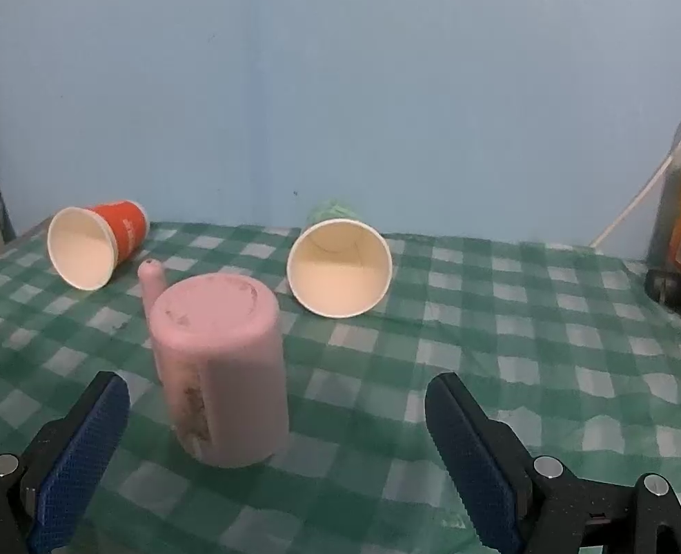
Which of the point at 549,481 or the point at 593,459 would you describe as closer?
the point at 549,481

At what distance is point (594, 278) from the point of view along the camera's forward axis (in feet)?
1.39

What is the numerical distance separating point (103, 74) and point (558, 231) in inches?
24.05

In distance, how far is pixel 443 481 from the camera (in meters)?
0.22

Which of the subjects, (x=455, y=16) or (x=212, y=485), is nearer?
(x=212, y=485)

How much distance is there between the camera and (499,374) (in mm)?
302

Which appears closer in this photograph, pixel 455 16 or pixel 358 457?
pixel 358 457

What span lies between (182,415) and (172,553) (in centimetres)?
7.7

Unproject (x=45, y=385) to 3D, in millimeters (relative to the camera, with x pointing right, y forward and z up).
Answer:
(-222, 262, -86)

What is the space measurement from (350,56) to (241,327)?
0.34 meters

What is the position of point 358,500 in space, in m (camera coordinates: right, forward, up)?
(0.013, 0.212, -0.122)

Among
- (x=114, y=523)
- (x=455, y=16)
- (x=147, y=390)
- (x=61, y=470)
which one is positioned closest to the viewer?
(x=61, y=470)

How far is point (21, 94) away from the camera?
47.3 cm

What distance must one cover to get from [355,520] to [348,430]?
6.6 cm

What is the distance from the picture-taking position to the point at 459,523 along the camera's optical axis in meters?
0.20

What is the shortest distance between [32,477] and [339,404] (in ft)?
0.76

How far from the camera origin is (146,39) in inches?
16.64

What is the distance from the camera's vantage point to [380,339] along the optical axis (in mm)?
340

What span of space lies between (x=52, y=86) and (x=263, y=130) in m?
0.33

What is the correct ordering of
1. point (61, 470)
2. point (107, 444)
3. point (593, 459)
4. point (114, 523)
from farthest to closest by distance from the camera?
point (593, 459) → point (114, 523) → point (107, 444) → point (61, 470)

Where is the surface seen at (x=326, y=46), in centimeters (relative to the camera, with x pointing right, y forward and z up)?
(-0.9, 41.1, 24.6)

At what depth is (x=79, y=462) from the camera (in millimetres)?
70

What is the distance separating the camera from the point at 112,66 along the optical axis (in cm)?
44.3
